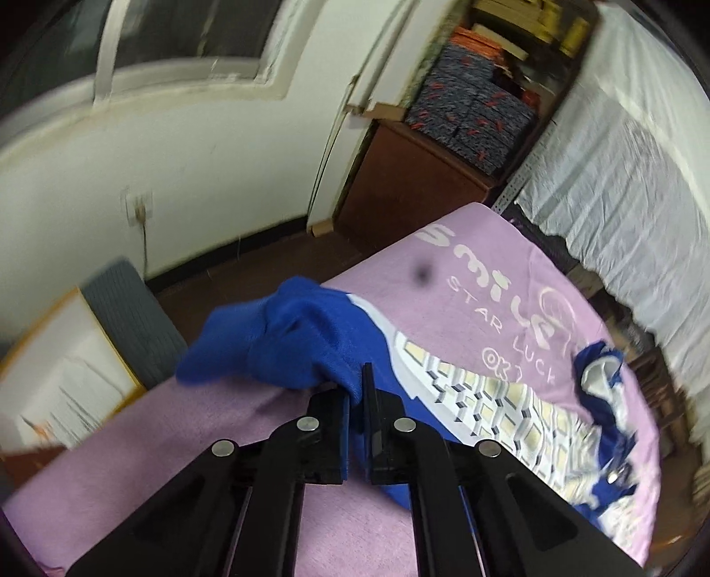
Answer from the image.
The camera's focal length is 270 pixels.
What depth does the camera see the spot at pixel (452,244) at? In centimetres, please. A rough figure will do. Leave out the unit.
33
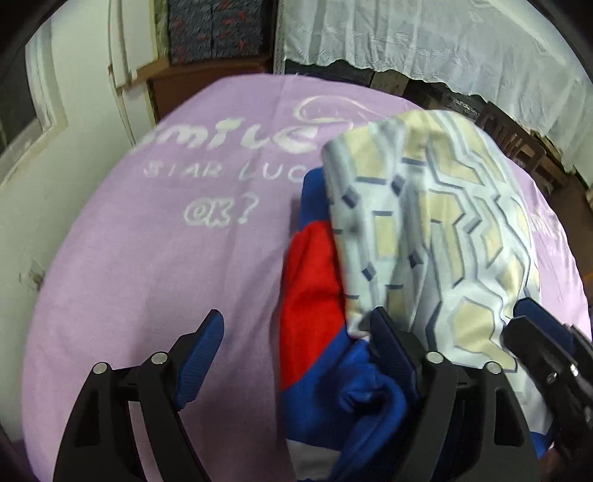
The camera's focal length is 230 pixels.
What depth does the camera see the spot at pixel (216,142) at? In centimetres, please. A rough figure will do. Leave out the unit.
22
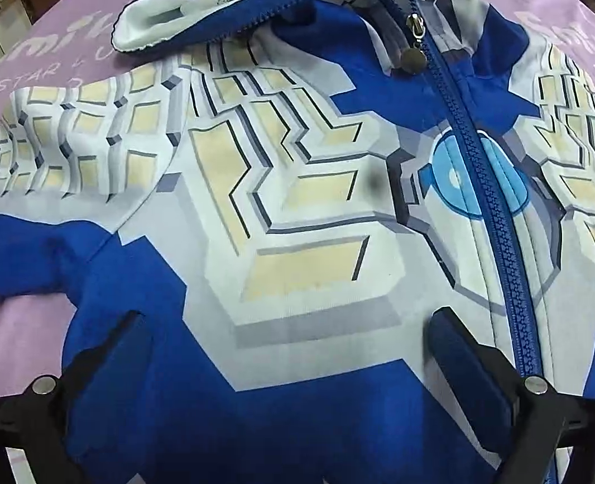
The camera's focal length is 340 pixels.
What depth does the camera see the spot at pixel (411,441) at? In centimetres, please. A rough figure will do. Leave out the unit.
10
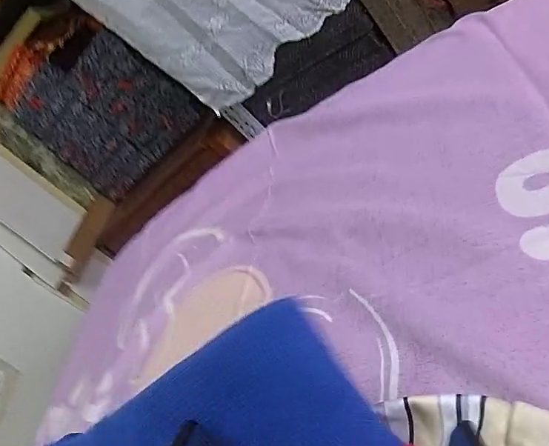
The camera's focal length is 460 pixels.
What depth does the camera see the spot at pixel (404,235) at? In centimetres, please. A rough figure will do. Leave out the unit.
24
